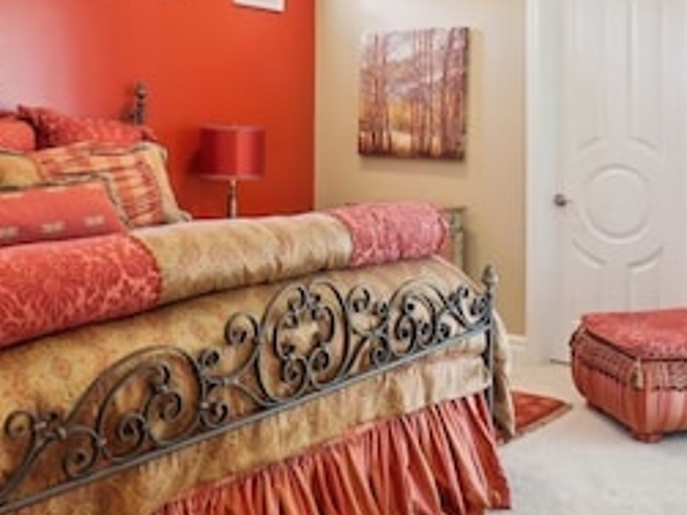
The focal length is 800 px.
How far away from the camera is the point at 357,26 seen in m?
5.11

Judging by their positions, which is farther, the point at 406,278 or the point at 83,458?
the point at 406,278

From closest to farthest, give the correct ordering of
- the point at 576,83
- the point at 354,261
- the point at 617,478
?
the point at 354,261 < the point at 617,478 < the point at 576,83

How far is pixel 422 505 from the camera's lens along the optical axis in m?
2.61

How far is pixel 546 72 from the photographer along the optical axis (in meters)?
4.40

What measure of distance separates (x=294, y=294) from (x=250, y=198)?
9.65ft

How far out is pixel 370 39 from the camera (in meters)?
5.02

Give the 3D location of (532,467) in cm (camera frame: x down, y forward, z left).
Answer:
(80, 322, -75)

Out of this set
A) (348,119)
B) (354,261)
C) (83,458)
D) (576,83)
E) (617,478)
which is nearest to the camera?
(83,458)

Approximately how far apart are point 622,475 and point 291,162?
3.01m

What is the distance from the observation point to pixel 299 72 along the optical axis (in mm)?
5258

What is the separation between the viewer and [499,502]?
9.36 feet

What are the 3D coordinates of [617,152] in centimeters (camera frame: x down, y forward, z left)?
(-59, 426, -152)

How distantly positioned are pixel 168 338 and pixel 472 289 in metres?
1.25

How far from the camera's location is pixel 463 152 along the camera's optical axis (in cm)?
473

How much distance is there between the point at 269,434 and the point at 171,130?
9.17 ft

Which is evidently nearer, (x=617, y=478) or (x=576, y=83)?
(x=617, y=478)

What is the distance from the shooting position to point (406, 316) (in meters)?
2.54

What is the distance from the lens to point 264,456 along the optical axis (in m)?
2.16

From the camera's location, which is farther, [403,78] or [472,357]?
[403,78]

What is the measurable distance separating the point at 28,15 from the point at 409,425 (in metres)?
2.73

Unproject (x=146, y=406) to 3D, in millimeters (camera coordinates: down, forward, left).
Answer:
(320, 1868, 431)

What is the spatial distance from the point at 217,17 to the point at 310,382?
3087 millimetres
